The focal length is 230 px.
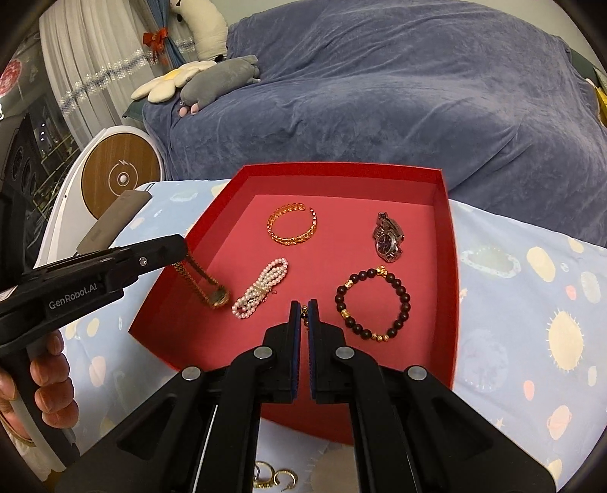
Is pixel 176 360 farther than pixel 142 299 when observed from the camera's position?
No

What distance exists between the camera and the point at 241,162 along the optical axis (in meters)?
0.845

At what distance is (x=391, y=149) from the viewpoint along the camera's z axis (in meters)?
0.585

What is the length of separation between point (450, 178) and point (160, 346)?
2.343 feet

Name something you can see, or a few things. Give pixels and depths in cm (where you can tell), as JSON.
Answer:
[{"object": "silver watch", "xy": [388, 236], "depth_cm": 20.2}, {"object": "round charger stand", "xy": [120, 175], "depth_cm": 80.3}, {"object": "gold bangle", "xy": [291, 228]}, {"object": "red tray", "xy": [452, 273], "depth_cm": 13.8}, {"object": "gold watch", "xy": [207, 288]}, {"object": "pearl strand", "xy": [261, 288]}]

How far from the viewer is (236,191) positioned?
0.279 metres

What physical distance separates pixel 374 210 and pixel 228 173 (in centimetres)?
81.0

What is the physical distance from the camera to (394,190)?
0.784 feet

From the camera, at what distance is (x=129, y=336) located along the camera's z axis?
0.672 feet

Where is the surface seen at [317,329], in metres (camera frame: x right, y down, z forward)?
(0.006, 0.035, 0.094)

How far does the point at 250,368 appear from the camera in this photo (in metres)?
0.071

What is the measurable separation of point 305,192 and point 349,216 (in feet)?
0.221

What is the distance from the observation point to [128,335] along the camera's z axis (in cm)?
20.6

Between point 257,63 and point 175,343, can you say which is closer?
point 175,343

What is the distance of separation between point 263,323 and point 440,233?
17.9cm

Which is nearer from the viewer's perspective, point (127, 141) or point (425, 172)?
point (425, 172)

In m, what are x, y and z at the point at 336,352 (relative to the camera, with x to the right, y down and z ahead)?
(0.012, 0.038, 0.077)

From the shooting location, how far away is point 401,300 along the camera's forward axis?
17.4 cm
